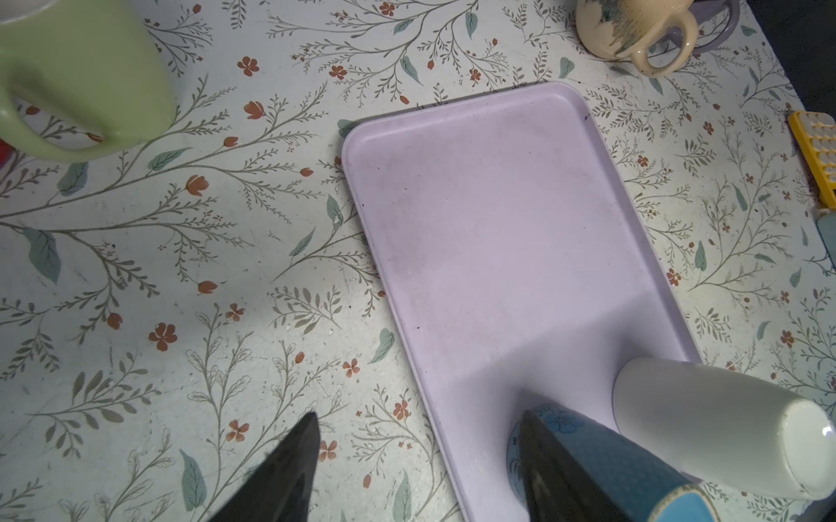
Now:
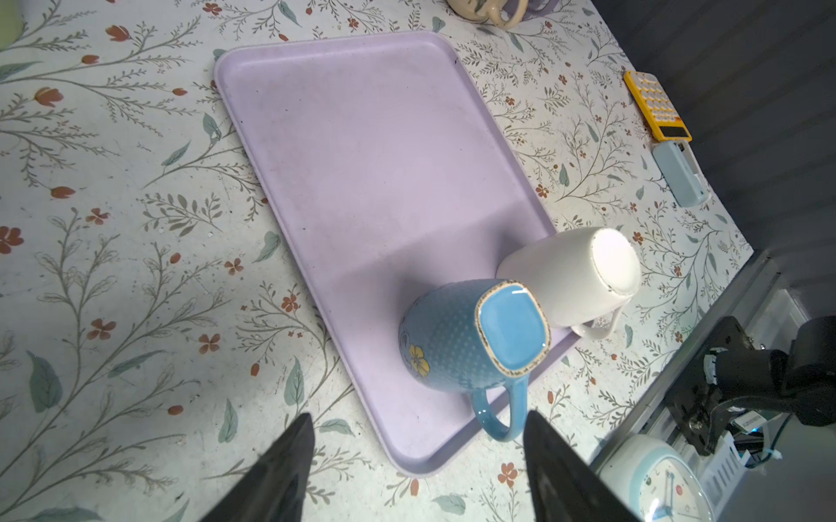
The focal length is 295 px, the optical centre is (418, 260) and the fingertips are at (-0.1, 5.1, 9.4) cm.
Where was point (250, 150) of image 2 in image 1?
[370, 237]
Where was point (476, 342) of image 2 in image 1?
out of view
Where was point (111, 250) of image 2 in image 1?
[246, 348]
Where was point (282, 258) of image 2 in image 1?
[395, 359]
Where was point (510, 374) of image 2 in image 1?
out of view
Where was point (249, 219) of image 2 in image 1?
[366, 314]
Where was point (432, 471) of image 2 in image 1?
out of view
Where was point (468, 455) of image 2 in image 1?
out of view
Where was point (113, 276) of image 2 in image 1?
[247, 375]
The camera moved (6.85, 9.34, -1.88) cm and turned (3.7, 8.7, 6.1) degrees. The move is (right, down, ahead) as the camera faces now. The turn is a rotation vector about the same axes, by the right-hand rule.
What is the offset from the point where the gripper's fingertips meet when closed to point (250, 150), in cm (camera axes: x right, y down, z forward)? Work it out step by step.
Match in image 1: (370, 237)
Lens distortion: small
Without the rotation = (370, 237) rotated by (-3.7, -8.7, -6.1) degrees = (321, 263)
Disparity in y = 263 - 150 = 113 px
Pixels from centre = 263 - 260 = 3 px
Depth = (focal length · move down - pixels from centre · move ahead) / disparity = (295 · 9.34 - 3 · (-1.88)) / 113 = (2755.3 - (-5.64)) / 113 = 2760.94 / 113 = 24.4 cm
Right of the camera ≈ -14.0 cm
Down from the camera ≈ -8.6 cm
From the fingertips = (right, down, depth) - fingertips = (-14.0, -8.6, 24.4) - (-0.1, 5.1, 9.4) = (-13.9, -13.7, 15.0) cm
Would closing now pinch that exact spot? no
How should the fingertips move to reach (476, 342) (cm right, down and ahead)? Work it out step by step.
Match in image 1: out of view, so can't triangulate
Depth by eye ≈ 16.8 cm
Right of the camera ≈ 3.3 cm
Down from the camera ≈ 4.4 cm
From the fingertips = (right, down, depth) - fingertips = (3.3, 4.4, 16.8) - (-0.1, 5.1, 9.4) = (3.4, -0.7, 7.4) cm
Would closing now pinch that exact spot? no
